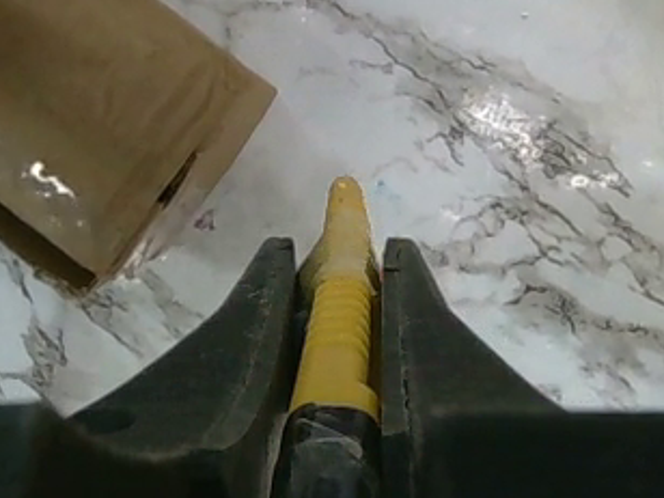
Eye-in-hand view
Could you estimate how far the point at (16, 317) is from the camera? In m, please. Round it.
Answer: 0.32 meters.
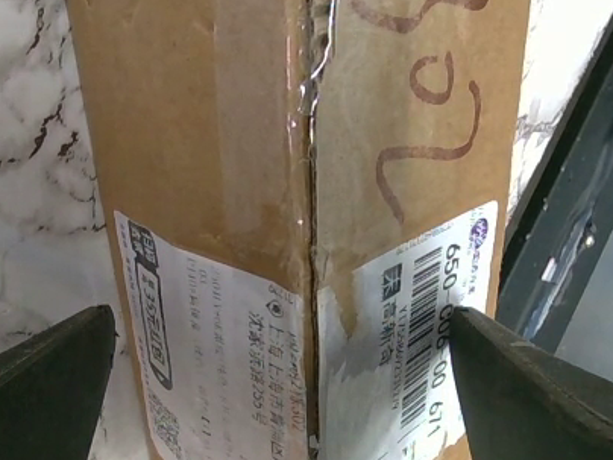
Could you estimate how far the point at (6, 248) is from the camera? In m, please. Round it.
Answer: 0.14 meters.
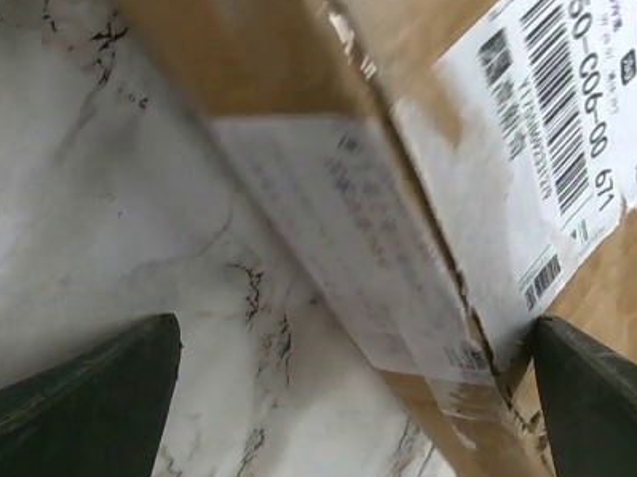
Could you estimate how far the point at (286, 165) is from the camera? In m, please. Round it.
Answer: 0.12 meters.
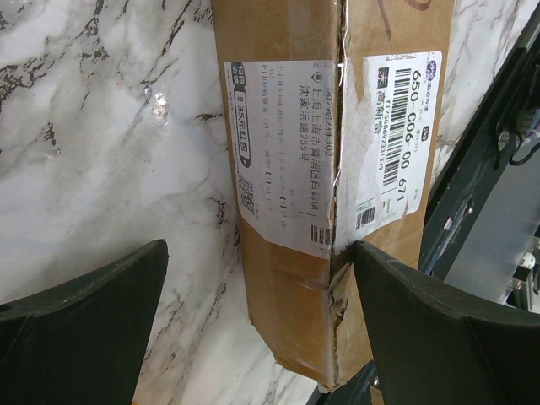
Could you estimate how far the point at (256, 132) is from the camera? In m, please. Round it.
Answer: 0.13 meters.
